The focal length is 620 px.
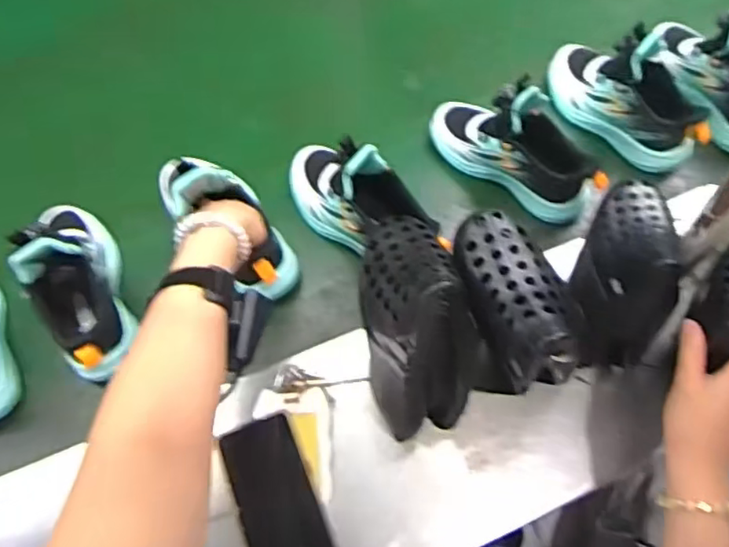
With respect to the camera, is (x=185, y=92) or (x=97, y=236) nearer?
(x=97, y=236)

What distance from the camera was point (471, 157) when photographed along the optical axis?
719 millimetres

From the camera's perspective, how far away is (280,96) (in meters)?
1.05

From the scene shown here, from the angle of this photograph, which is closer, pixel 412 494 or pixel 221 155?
pixel 412 494

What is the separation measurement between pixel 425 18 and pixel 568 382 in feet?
2.22

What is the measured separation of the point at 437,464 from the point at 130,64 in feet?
2.40

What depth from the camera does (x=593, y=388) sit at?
61.5 centimetres

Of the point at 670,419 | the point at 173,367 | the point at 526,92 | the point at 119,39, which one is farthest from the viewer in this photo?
the point at 119,39

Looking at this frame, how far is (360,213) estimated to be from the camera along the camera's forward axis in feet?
2.07

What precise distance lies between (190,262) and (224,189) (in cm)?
14.1

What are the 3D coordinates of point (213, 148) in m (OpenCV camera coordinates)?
(-0.244, -0.203, 1.021)

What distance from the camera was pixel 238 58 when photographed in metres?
1.02

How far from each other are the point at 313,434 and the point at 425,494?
0.12 meters

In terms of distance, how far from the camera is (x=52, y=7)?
2.860 ft

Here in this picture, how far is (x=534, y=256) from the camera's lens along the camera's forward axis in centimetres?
45.0

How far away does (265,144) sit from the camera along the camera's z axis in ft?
3.45

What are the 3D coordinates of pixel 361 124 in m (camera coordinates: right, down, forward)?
(-0.004, -0.257, 1.073)

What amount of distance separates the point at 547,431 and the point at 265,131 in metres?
0.69

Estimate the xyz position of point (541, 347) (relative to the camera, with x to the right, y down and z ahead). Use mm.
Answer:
(116, 49, 399)

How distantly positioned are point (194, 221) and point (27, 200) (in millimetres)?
432

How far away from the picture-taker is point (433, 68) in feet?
3.38

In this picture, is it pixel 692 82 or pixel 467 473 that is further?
pixel 692 82

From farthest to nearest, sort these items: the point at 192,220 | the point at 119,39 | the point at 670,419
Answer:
the point at 119,39, the point at 192,220, the point at 670,419
